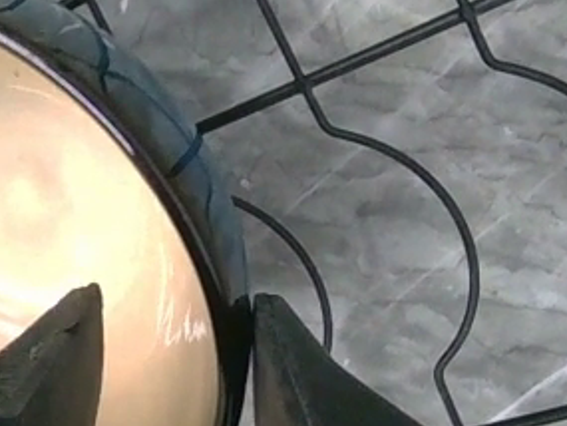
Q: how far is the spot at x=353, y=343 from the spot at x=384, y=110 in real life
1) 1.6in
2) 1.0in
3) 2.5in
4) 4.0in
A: 3
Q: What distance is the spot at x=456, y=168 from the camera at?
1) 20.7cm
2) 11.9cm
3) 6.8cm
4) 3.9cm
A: 1
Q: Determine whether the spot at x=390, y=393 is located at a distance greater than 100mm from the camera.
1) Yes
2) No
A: 1
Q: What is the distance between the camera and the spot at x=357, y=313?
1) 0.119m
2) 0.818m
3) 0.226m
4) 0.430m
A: 3
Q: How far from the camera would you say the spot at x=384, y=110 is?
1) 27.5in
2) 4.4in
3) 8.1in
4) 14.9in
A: 3
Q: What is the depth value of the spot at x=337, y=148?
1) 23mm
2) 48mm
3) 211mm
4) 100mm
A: 3
